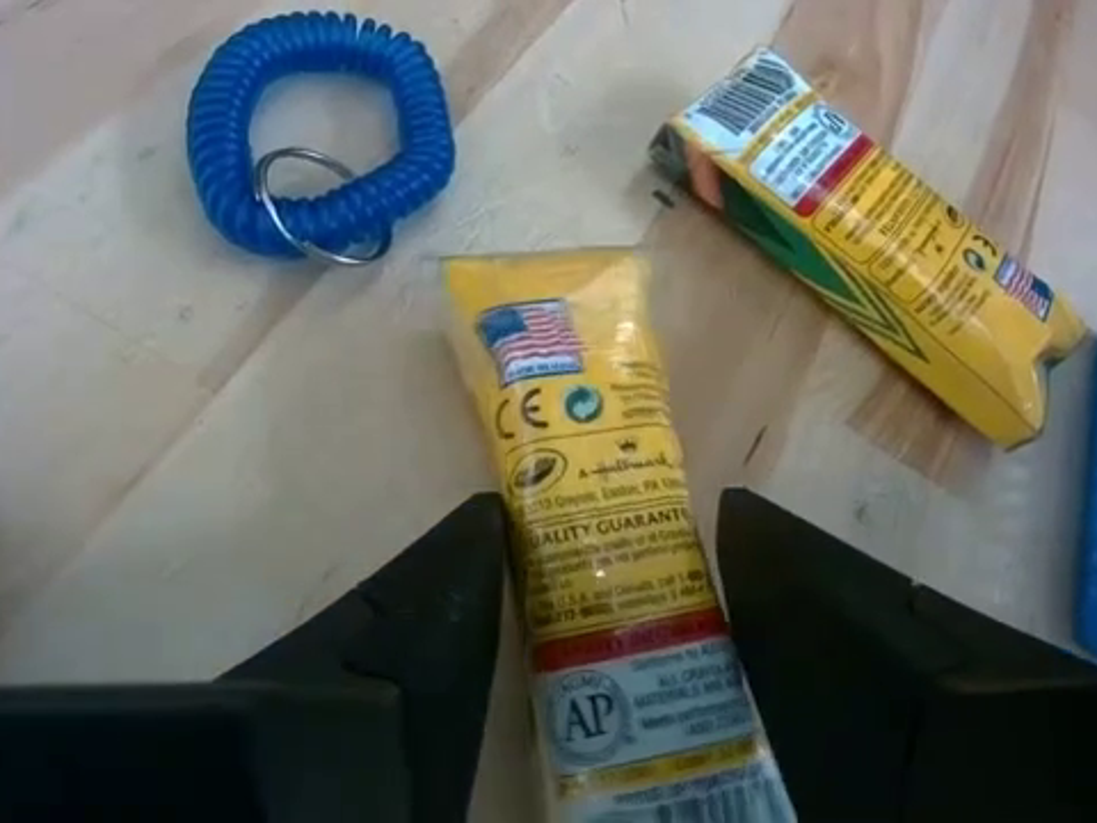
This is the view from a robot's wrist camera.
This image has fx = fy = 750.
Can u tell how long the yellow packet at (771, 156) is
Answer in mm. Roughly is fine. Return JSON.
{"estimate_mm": 88}
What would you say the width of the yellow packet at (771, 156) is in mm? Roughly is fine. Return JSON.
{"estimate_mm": 32}
